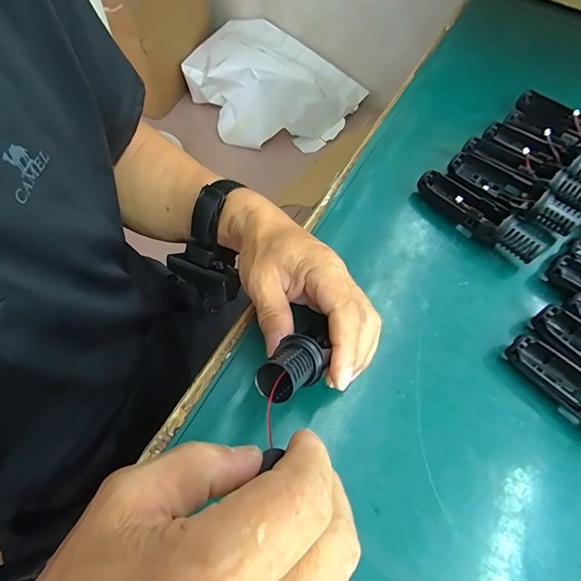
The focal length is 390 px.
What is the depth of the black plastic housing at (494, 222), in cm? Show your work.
Opposite edges: (417, 181), (544, 252)
Real size ~ 13.5 cm
Apparent size = sqrt((544 - 417)**2 + (252 - 181)**2) = 145 px
Depth = focal length * real size / apparent size = 390 * 13.5 / 145 = 36.3 cm
